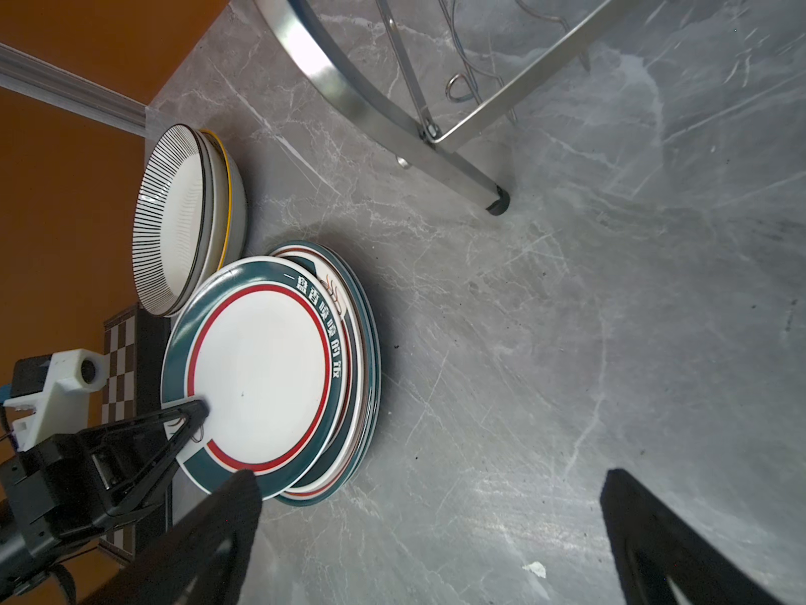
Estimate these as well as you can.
I'm trying to aim at the dish rack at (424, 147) — tell me the sideways and up/down shift.
Answer:
Move 1 centimeter left and 8 centimeters up to align with the dish rack.
How much more must the gripper move forward for its fingers to be level with the plate at (257, 354)?
Answer:
I'd say 19 centimeters.
Does the end effector need a leftward or rightward shift to align with the plate at (257, 354)?
Answer:
Left!
how far in front of the tool tip is the dish rack, along the approach
Answer:
Something like 10 centimeters.
